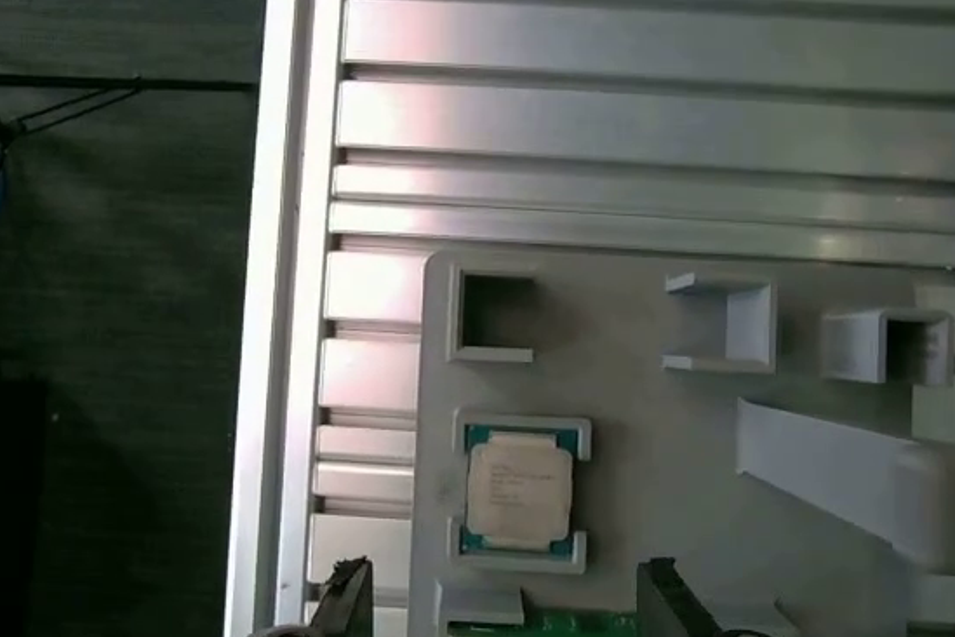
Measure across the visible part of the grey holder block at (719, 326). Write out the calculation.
True size ≈ 3.8 cm
Edge pixels: (718, 372), (722, 275)
Apparent size = sqrt((722 - 718)^2 + (372 - 275)^2) = 97 px
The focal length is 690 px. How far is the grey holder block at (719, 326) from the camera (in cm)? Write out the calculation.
Distance = focal length * true size / apparent size = 690 * 3.8 / 97 = 27.0 cm
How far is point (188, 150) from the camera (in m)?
1.182
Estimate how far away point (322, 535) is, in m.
0.311
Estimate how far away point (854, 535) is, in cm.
29.9
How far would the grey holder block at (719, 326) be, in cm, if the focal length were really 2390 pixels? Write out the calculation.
Distance = focal length * true size / apparent size = 2390 * 3.8 / 97 = 93.6 cm
